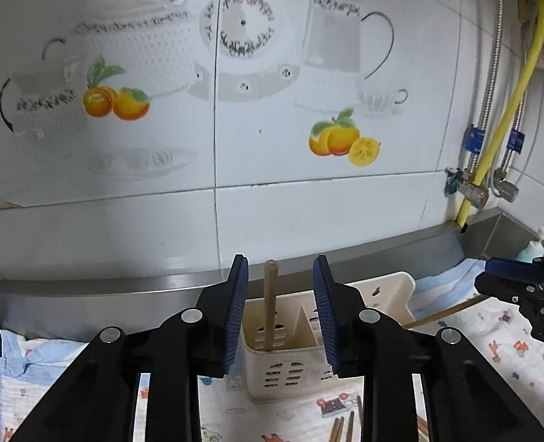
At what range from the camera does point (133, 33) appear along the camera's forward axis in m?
0.172

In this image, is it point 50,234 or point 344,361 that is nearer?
point 344,361

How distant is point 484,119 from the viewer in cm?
30.1

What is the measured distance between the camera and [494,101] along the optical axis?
1.090 ft

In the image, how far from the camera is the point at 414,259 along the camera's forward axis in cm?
42.6

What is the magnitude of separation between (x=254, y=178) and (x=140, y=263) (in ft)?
0.551

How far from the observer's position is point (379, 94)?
0.903ft

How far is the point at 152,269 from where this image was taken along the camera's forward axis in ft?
1.006

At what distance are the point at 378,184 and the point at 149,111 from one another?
11.34 inches

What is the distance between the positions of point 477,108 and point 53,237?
63.4 cm

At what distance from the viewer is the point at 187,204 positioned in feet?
0.913

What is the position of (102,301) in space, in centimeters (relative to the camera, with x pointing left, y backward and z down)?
(20.0, -27.4, 10.0)

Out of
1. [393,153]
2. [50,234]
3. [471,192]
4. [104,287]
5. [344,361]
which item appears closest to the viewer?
[344,361]

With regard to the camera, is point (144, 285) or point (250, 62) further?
point (144, 285)

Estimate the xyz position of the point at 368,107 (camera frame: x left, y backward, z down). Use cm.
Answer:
(-10.9, -28.0, -12.7)

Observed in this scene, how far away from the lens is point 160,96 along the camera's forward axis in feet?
0.696

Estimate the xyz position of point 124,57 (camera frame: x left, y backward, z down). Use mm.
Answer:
(130, -182, -136)

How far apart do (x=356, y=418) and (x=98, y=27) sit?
1.608 ft

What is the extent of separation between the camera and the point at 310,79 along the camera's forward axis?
0.245 metres

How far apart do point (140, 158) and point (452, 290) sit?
1.835 feet

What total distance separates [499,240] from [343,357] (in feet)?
2.235

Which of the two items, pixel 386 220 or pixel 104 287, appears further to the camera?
pixel 386 220

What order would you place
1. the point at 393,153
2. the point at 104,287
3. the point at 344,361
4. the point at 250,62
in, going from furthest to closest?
the point at 393,153
the point at 104,287
the point at 250,62
the point at 344,361
